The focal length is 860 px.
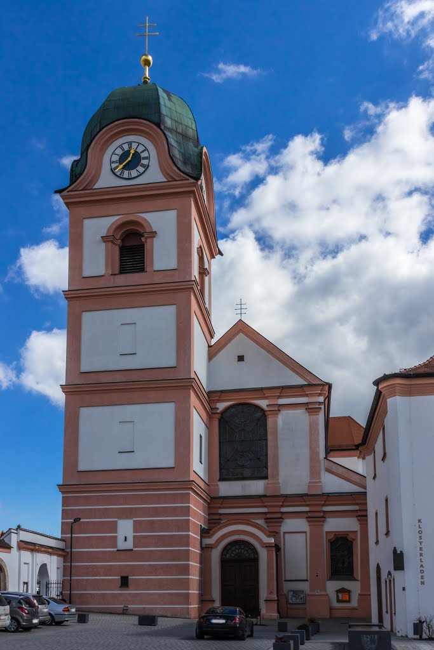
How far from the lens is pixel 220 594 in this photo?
39375mm

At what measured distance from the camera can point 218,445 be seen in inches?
1695

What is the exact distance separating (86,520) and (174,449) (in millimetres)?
5014

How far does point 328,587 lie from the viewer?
4025cm

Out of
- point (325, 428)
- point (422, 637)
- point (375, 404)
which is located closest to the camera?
point (422, 637)

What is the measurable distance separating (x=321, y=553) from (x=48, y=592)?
510 inches

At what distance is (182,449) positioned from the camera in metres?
38.0

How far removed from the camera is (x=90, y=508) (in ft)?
125

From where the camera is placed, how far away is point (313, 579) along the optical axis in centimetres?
4016

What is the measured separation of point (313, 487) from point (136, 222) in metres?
15.5

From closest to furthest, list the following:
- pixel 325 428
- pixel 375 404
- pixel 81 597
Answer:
pixel 375 404, pixel 81 597, pixel 325 428

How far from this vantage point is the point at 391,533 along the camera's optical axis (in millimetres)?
27422

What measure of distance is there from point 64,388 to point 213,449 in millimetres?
8204

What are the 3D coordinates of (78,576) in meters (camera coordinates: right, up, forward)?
(-6.01, -10.93, 37.22)

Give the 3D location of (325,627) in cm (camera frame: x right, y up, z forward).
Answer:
(433, -1207, 3419)

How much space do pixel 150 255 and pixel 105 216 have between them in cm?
319

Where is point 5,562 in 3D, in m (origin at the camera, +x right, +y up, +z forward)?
(-7.89, -8.88, 32.00)

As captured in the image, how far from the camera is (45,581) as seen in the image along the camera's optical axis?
35.8 m

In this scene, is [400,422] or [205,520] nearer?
[400,422]

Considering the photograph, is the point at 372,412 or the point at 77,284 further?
the point at 77,284

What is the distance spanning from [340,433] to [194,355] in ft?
84.3

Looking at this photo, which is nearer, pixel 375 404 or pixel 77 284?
pixel 375 404

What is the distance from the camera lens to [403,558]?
84.3ft
